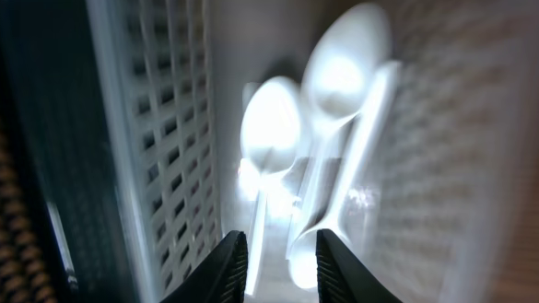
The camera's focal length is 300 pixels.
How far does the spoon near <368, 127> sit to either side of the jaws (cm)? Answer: right: 5.2 cm
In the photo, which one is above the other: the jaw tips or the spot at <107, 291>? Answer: the jaw tips
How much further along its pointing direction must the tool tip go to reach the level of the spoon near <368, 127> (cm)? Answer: 8.9 cm
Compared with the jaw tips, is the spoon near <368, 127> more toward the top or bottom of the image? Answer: top
